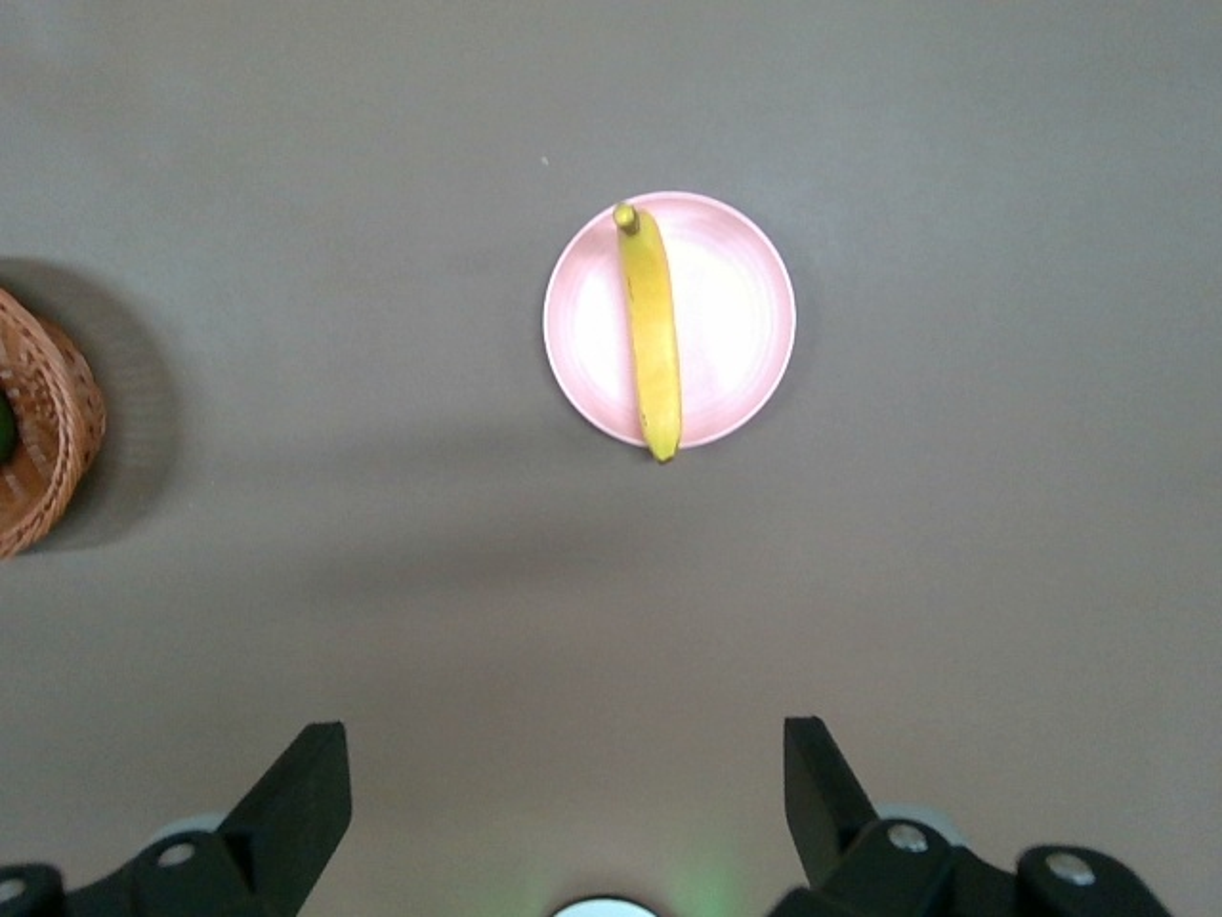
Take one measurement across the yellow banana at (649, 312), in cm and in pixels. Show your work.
Physical size ≈ 18.7 cm
Edge pixels: (637, 209), (668, 459)
Size in pixels = √((668 − 637)² + (459 − 209)²) = 252 px
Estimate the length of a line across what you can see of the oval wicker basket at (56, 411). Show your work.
Physical size ≈ 7.1 cm
Edge pixels: (16, 423), (105, 423)
Size in pixels = 105 − 16 = 89 px
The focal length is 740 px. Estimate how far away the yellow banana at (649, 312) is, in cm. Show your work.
Distance from the camera = focal length × physical size ÷ size in pixels = 740 × 18.7 ÷ 252 = 54.9 cm
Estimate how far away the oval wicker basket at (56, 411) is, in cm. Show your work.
Distance from the camera = focal length × physical size ÷ size in pixels = 740 × 7.1 ÷ 89 = 59.0 cm
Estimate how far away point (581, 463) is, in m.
0.627
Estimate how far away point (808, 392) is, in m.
0.607
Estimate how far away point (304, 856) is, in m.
0.128
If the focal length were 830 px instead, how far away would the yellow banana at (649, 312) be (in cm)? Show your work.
Distance from the camera = focal length × physical size ÷ size in pixels = 830 × 18.7 ÷ 252 = 61.6 cm
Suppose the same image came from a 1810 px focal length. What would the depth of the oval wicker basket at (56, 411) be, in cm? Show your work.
Distance from the camera = focal length × physical size ÷ size in pixels = 1810 × 7.1 ÷ 89 = 144.4 cm
